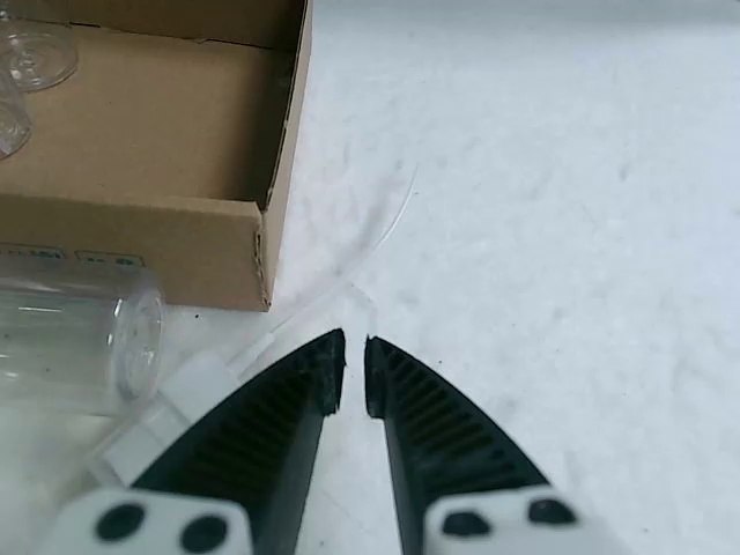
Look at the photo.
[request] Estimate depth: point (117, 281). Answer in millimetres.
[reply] 143 mm or so.
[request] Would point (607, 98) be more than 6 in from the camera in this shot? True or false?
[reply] True.
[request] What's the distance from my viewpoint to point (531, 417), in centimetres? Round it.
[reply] 17 cm.
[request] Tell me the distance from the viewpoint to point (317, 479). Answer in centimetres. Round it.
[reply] 16 cm, roughly.
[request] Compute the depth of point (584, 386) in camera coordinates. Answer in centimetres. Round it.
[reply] The camera is 18 cm from point (584, 386).
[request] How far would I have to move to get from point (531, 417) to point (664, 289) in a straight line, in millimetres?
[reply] Estimated: 85 mm.
